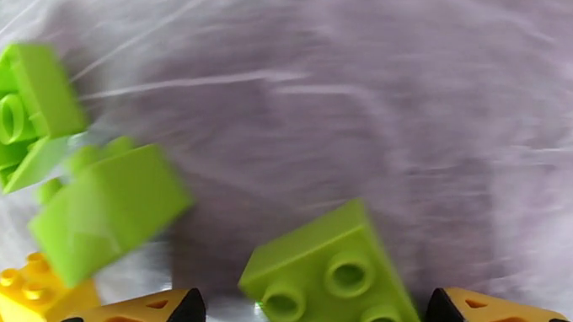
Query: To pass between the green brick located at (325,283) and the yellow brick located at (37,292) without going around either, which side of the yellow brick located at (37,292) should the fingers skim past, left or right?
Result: right
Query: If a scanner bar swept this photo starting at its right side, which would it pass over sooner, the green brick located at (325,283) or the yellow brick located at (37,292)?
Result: the green brick
